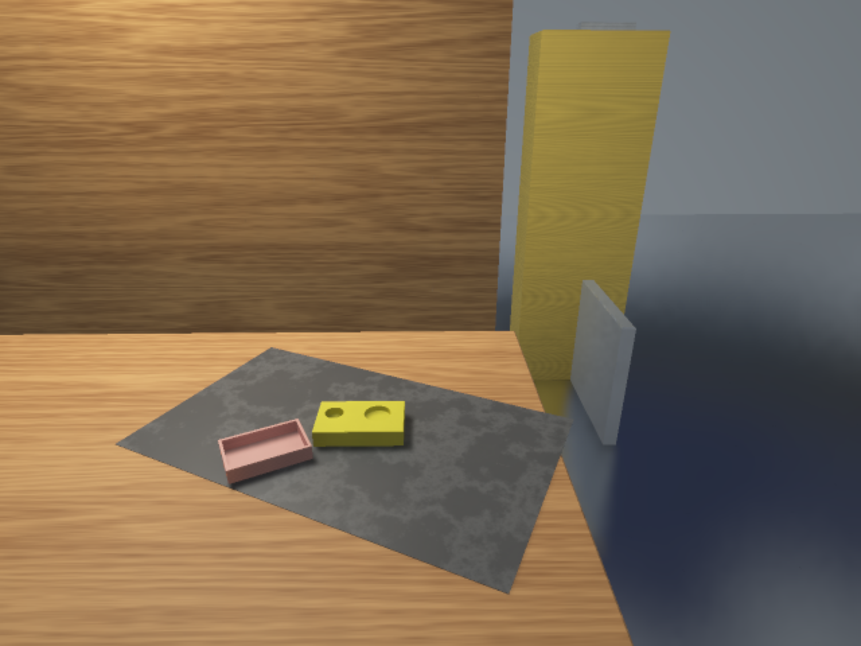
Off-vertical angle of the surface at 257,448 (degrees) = 88
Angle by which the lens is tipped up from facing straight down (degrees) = 66
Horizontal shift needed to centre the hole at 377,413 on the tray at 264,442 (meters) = 0.118
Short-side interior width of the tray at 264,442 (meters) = 0.046
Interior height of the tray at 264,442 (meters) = 0.013
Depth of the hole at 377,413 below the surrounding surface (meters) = 0.006
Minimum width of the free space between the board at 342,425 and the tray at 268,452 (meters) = 0.006
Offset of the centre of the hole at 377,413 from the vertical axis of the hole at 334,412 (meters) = 0.046
